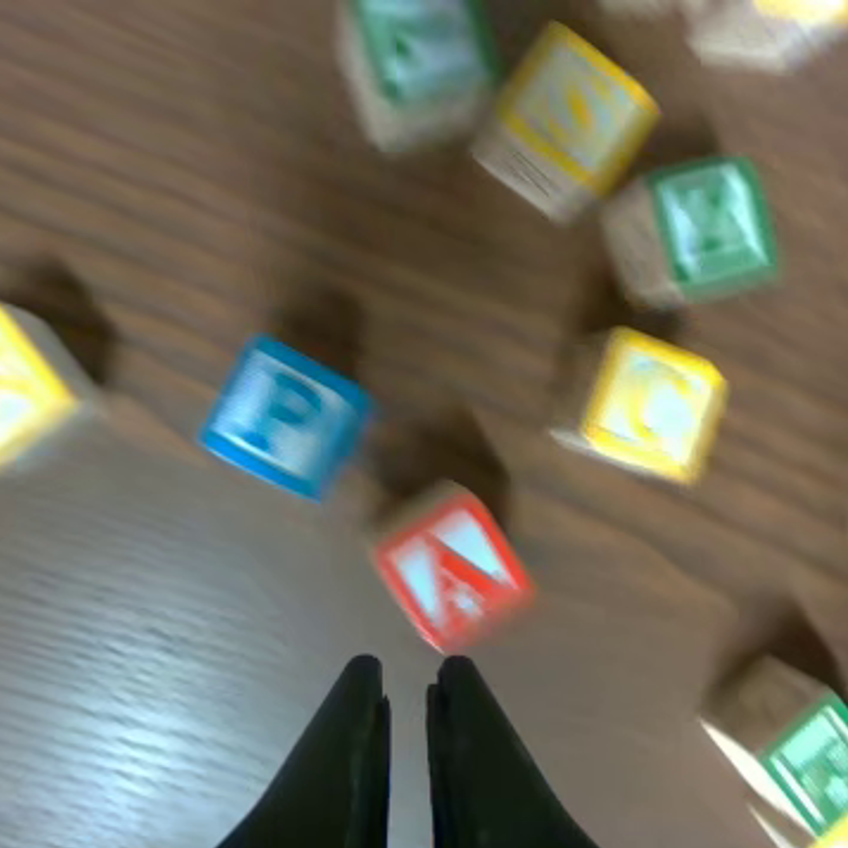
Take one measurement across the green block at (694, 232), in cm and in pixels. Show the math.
Physical size ≈ 4.3 cm
Edges: (606, 254), (767, 214)
Size in pixels = √((767 - 606)² + (254 - 214)²) = 166 px
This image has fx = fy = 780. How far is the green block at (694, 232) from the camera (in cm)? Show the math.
Depth = focal length × physical size / size in pixels = 780 × 4.3 / 166 = 20.2 cm
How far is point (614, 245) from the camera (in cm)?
22.3
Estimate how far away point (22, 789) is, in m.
0.208
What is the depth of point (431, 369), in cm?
21.9
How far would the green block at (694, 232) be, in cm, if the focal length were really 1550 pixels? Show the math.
Depth = focal length × physical size / size in pixels = 1550 × 4.3 / 166 = 40.2 cm
